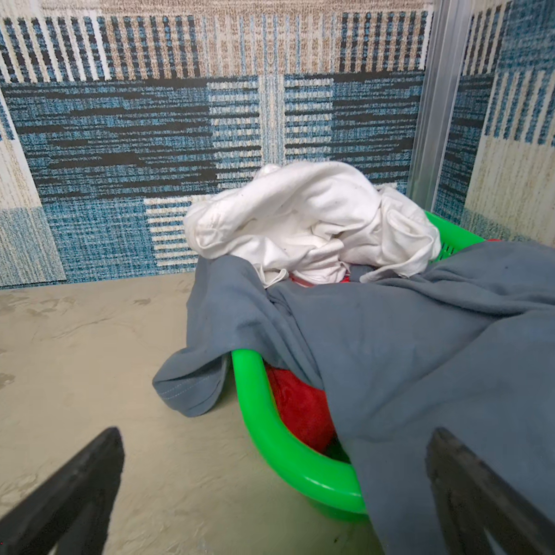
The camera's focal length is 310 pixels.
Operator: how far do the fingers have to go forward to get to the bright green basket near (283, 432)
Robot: 4.1 cm forward.
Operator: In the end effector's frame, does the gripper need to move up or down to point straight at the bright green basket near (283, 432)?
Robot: In the tool frame, the vertical direction toward the bright green basket near (283, 432) is down.
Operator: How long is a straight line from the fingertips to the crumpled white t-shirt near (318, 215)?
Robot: The crumpled white t-shirt near (318, 215) is 23.9 cm away.
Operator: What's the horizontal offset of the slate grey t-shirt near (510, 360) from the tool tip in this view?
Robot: My estimate is 11.7 cm right.
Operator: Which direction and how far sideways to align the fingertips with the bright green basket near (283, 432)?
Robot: Just about 0.5 cm right.
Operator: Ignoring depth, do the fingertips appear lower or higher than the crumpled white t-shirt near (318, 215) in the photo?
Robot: In the photo, the fingertips appear lower than the crumpled white t-shirt near (318, 215).
